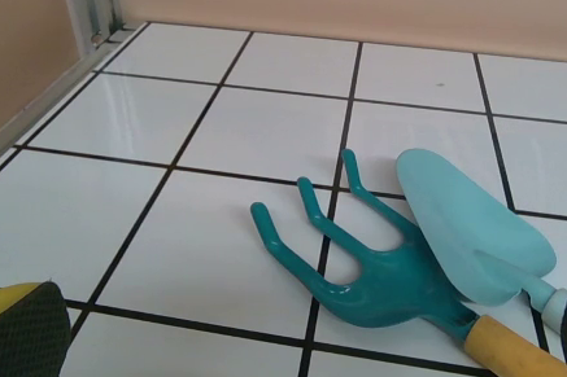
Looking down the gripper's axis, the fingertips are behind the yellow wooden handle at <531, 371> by 6.1 cm.
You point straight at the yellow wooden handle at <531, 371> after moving 8.2 cm to the right and 9.6 cm down.
